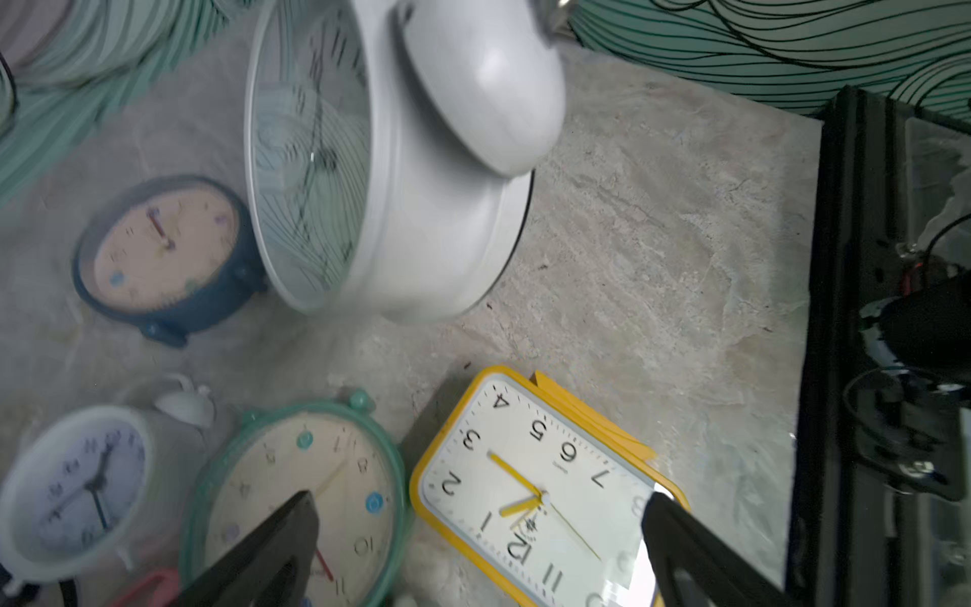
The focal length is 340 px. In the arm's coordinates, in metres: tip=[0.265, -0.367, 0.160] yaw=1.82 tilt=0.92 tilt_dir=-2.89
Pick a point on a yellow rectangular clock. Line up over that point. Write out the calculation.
Yellow rectangular clock: pixel (541, 488)
Spot straight below the gripper: (480, 493)
Error right in the image ≈ 0.037 m
Error up in the image ≈ 0.002 m
Image right, in the arm's axes = (cos(yaw), sin(yaw)) = (cos(1.82), sin(1.82)) = (-0.247, 0.969)
Image up, in the arm's axes = (-sin(yaw), cos(yaw)) = (-0.969, -0.247)
Move = error right * image right + error up * image up = 0.037 * (-0.247, 0.969) + 0.002 * (-0.969, -0.247) = (-0.011, 0.035) m
Goal = tip + move = (0.265, -0.367) + (-0.011, 0.035) = (0.254, -0.332) m
Distance to move = sqrt((-0.011)^2 + 0.035^2) = 0.037 m
Lined up already (within 0.02 m)? 0.037 >= 0.02, so no
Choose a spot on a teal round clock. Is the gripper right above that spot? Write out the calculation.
Teal round clock: pixel (339, 516)
Spot straight below the gripper: (480, 493)
Error right in the image ≈ -0.084 m
Error up in the image ≈ -0.012 m
Image right, in the arm's axes = (cos(yaw), sin(yaw)) = (cos(1.82), sin(1.82)) = (-0.247, 0.969)
Image up, in the arm's axes = (-sin(yaw), cos(yaw)) = (-0.969, -0.247)
Move = error right * image right + error up * image up = -0.084 * (-0.247, 0.969) + (-0.012) * (-0.969, -0.247) = (0.032, -0.078) m
Goal = tip + move = (0.265, -0.367) + (0.032, -0.078) = (0.297, -0.445) m
Distance to move = sqrt(0.032^2 + (-0.078)^2) = 0.084 m
Lined up (within 0.02 m)? 0.084 >= 0.02, so no
